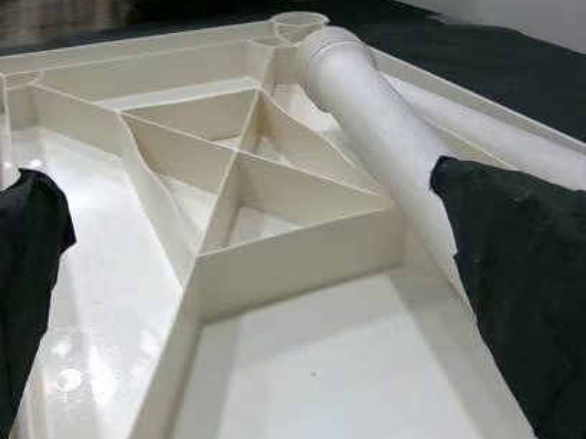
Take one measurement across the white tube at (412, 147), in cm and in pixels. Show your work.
Actual size ≈ 3.0 cm
Edge pixels: (376, 175), (433, 133)
Size in the image = sqrt((433 - 376)^2 + (175 - 133)^2) = 71 px
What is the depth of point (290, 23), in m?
0.513
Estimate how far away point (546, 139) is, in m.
0.303
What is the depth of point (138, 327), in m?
0.219
